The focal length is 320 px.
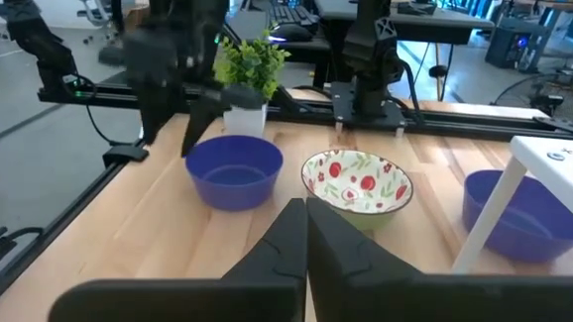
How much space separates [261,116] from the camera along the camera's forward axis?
49.1 cm

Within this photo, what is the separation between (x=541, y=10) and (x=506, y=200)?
4.76 m

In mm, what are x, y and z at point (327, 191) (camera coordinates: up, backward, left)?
(-37, -393, -49)

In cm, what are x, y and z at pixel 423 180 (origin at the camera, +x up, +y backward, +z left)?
(-2.7, -45.4, -19.0)

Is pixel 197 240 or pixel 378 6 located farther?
pixel 378 6

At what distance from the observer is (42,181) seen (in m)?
1.66

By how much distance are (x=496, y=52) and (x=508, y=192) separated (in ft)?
15.31

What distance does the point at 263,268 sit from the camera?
0.06m

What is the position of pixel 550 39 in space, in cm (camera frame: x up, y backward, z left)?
(144.4, -387.0, -312.4)

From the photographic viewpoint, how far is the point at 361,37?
50.8 centimetres

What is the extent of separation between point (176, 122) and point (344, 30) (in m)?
0.54

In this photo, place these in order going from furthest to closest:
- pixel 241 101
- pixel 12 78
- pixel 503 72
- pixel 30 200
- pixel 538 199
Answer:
pixel 503 72 > pixel 12 78 > pixel 30 200 > pixel 538 199 > pixel 241 101

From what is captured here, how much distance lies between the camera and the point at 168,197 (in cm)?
38.9

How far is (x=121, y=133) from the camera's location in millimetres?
2136

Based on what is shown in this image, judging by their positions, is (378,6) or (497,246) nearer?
(497,246)

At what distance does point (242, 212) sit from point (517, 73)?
448.9cm

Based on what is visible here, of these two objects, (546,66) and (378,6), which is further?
(546,66)

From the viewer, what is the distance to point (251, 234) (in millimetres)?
346

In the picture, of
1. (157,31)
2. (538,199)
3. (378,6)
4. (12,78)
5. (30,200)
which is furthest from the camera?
(12,78)

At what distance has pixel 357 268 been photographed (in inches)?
2.46

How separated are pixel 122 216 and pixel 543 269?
44.5 centimetres

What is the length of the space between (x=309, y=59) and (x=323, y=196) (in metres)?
0.60

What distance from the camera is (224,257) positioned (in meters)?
0.32
